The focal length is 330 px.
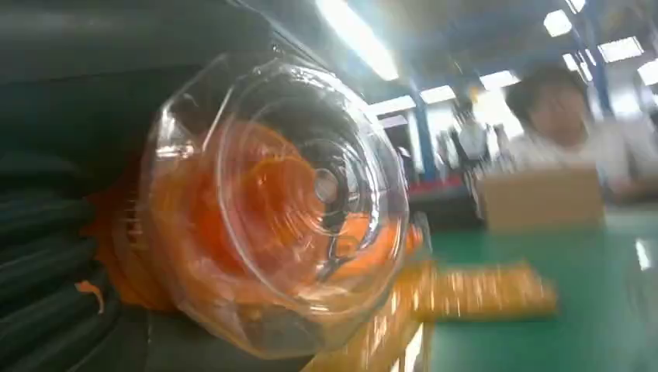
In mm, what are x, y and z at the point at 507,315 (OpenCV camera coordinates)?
(158, 116, 299)

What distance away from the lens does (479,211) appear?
0.773 metres

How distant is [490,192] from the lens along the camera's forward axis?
2.444ft

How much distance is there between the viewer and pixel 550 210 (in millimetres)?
700

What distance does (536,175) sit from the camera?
71.0 cm

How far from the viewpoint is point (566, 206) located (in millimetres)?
689

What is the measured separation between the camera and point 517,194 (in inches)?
28.47

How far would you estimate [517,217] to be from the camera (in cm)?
72.3

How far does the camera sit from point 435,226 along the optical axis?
79.9cm

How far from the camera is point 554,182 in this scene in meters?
0.696
